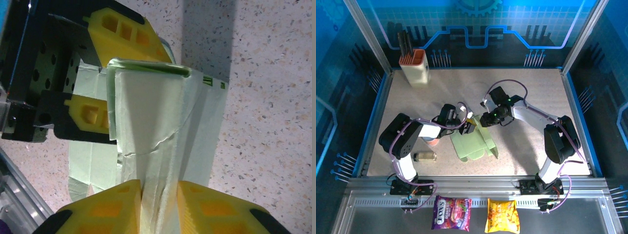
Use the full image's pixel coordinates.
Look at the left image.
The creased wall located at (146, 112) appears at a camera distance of 8.9 centimeters.
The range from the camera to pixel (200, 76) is 8.7 centimeters.
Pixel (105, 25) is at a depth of 12.0 centimeters.
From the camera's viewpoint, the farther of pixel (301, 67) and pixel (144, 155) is pixel (301, 67).
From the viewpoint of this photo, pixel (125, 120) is 9.2 centimeters away.
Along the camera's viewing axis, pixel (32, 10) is 9.9 centimeters out.
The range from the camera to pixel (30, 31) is 9.7 centimeters.
